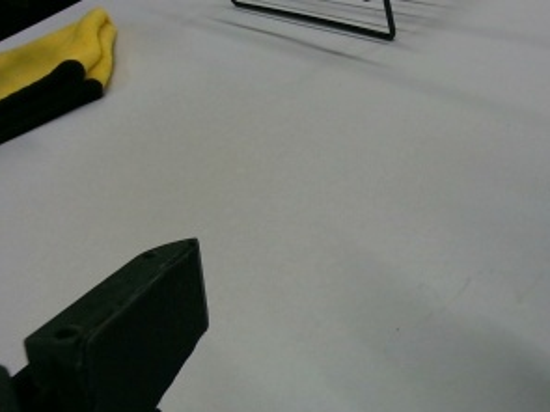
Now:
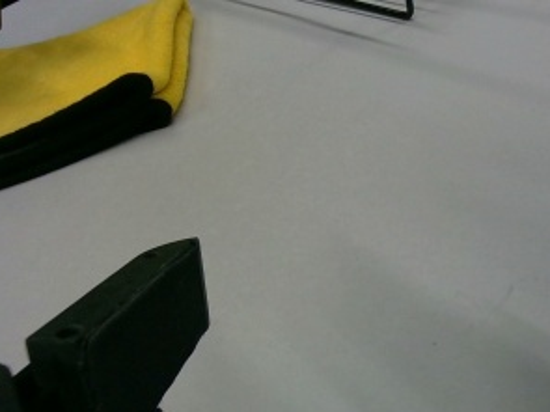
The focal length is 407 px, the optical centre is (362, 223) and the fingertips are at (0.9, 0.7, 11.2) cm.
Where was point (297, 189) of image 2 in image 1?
[282, 193]
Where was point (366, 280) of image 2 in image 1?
[343, 276]
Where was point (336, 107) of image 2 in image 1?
[322, 120]
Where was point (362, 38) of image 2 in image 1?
[349, 57]
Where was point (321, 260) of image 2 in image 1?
[302, 258]
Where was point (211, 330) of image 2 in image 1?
[210, 331]
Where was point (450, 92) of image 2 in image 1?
[426, 106]
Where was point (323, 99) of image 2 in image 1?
[310, 113]
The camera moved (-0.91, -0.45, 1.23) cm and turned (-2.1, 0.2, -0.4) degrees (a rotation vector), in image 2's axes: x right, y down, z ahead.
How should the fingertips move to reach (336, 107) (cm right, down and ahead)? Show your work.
In image 1: (322, 120)
Lens distortion: small
With the camera's turn undone = (322, 120) rotated by (2.1, -0.2, 0.4) degrees = (321, 104)
Shift in x = 321 − 336 = -15 px
Pixels from centre = 321 − 362 = -41 px
Depth = (focal length × move right − pixels from centre × move ahead) / shift = (407 × (-0.91) − (-41) × 1.23) / (-15) = (-370.37 − (-50.43)) / (-15) = -319.94 / (-15) = 21.3 cm
Right of the camera = (x − centre x) × depth / focal length = (336 − 362) × 21.3 / 407 = -1.4 cm
Down from the camera = (y − centre y) × depth / focal length = (107 − 223) × 21.3 / 407 = -6.1 cm
Offset = (right, down, depth) − fingertips = (-1.4, -6.1, 21.3) − (0.9, 0.7, 11.2) = (-2.3, -6.8, 10.1) cm
If I closed now, would that point be between the fingertips? no
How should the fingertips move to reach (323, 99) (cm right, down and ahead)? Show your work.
In image 1: (310, 113)
Lens distortion: small
With the camera's turn undone = (310, 113) rotated by (2.1, -0.2, 0.4) degrees = (309, 96)
Shift in x = 309 − 323 = -14 px
Pixels from centre = 309 − 362 = -53 px
Depth = (focal length × move right − pixels from centre × move ahead) / shift = (407 × (-0.91) − (-53) × 1.23) / (-14) = (-370.37 − (-65.19)) / (-14) = -305.18 / (-14) = 21.8 cm
Right of the camera = (x − centre x) × depth / focal length = (323 − 362) × 21.8 / 407 = -2.1 cm
Down from the camera = (y − centre y) × depth / focal length = (99 − 223) × 21.8 / 407 = -6.6 cm
Offset = (right, down, depth) − fingertips = (-2.1, -6.6, 21.8) − (0.9, 0.7, 11.2) = (-3.0, -7.3, 10.6) cm
If I closed now, would that point be between the fingertips? no
